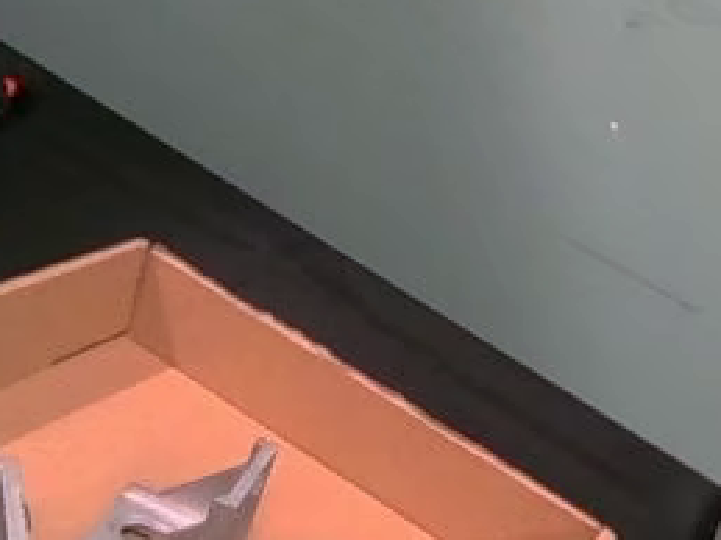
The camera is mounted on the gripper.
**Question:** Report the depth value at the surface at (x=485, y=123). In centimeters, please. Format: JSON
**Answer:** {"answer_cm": 78.4}

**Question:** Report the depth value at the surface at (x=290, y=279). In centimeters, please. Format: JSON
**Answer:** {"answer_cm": 50.0}

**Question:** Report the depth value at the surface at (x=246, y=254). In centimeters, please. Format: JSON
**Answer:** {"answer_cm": 50.8}

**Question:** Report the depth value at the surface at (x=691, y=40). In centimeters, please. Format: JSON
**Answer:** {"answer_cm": 68.2}

